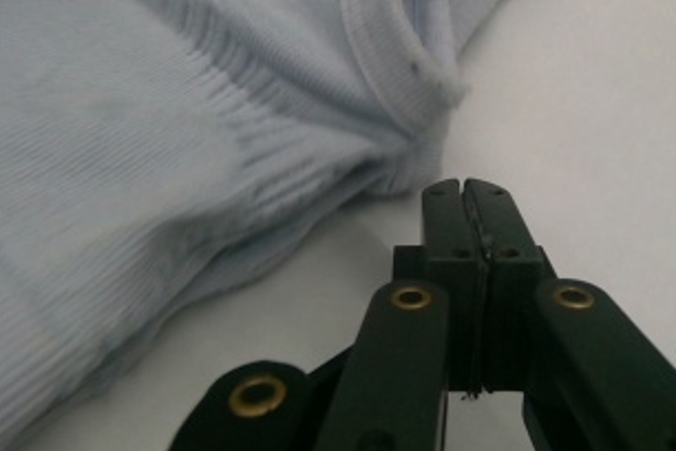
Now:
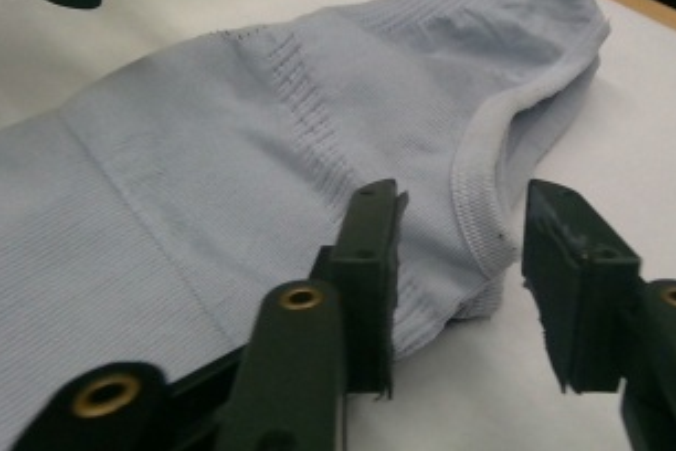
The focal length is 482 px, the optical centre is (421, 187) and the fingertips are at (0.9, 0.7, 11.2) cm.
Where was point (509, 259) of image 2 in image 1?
[436, 103]
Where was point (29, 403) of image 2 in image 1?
out of view
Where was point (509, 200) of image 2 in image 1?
[456, 32]
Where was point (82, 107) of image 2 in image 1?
out of view
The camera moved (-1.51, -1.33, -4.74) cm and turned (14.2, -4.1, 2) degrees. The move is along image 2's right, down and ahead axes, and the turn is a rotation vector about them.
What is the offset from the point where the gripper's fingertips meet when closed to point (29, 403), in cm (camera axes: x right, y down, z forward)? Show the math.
In image 1: out of view, so can't triangulate
Estimated depth ≈ 12.5 cm
Right of the camera ≈ -10.3 cm
Down from the camera ≈ 5.7 cm
Offset = (right, down, depth) − fingertips = (-10.3, 5.7, 12.5) − (0.9, 0.7, 11.2) = (-11.2, 5.0, 1.3) cm
If I closed now, would that point be between the fingertips? no
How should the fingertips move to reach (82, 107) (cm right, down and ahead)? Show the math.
In image 1: out of view, so can't triangulate
Estimated depth ≈ 17.0 cm
Right of the camera ≈ -12.1 cm
Down from the camera ≈ -2.9 cm
Offset = (right, down, depth) − fingertips = (-12.1, -2.9, 17.0) − (0.9, 0.7, 11.2) = (-13.0, -3.6, 5.8) cm
If I closed now, would that point be between the fingertips? no
